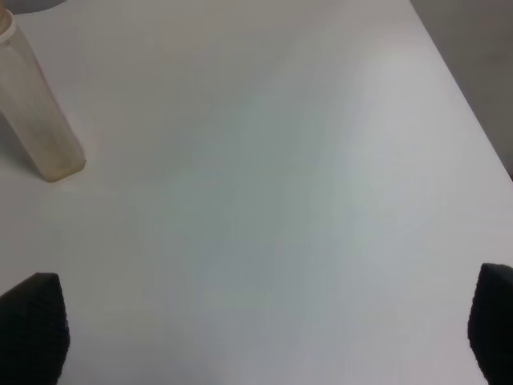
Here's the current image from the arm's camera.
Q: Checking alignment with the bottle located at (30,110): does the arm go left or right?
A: I'd say left.
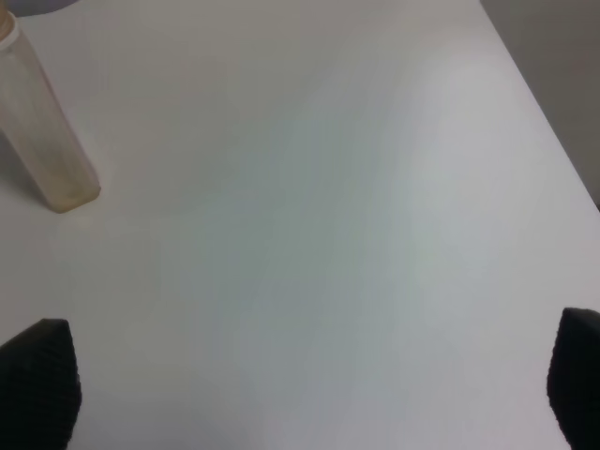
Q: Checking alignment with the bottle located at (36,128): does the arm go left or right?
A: I'd say left.
